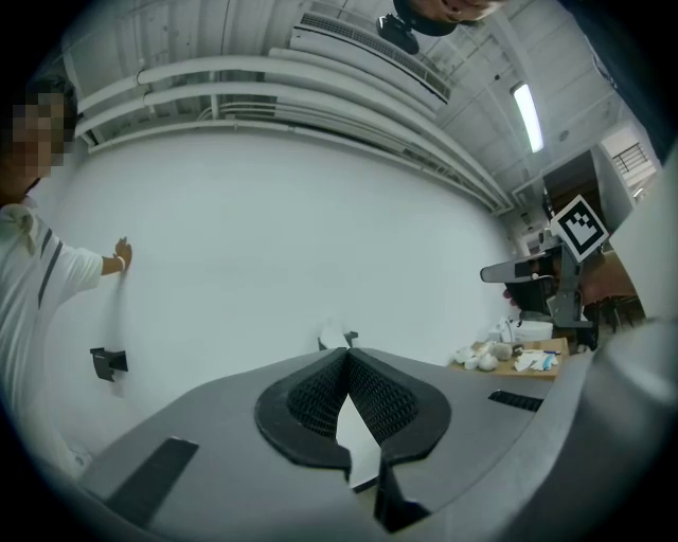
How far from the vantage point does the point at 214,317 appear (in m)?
0.56

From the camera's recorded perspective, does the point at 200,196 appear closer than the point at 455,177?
Yes

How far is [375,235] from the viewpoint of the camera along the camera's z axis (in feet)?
3.34

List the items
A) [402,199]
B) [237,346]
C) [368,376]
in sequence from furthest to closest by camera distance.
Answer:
[402,199] → [237,346] → [368,376]

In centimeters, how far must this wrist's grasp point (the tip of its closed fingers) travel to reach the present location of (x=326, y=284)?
69.3

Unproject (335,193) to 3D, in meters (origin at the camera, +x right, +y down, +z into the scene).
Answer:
(-0.037, -0.503, 0.990)

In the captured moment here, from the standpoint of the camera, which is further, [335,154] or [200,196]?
[335,154]

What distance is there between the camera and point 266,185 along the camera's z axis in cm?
81.0

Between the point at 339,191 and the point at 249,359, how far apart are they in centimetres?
107.6

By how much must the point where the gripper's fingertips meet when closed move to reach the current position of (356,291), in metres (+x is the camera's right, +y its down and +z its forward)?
(0.076, 0.066, 0.743)

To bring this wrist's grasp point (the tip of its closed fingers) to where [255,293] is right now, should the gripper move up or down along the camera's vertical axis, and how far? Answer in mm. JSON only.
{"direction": "down", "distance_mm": 53}

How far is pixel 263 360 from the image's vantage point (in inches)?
23.13

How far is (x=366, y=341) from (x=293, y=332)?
37.3 cm

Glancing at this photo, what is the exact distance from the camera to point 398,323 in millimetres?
904

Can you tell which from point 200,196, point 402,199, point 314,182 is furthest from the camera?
point 402,199

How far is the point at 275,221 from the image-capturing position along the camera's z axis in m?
0.78

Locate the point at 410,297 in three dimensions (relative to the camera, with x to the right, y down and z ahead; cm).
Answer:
(45.6, 18.7, 99.2)

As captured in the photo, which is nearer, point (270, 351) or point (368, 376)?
point (368, 376)

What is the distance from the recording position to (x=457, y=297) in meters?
1.22

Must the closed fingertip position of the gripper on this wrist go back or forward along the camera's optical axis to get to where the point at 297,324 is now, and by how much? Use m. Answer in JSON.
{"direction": "forward", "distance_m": 0.578}

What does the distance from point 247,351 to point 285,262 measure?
439 millimetres

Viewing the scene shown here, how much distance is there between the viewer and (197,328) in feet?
1.68

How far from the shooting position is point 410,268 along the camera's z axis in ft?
3.50

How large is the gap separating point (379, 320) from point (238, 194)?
1044 millimetres

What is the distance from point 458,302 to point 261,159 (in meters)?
1.88

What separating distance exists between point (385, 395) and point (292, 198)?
0.97 metres

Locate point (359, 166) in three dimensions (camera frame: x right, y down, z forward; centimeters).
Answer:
(15.3, -84.8, 117.7)
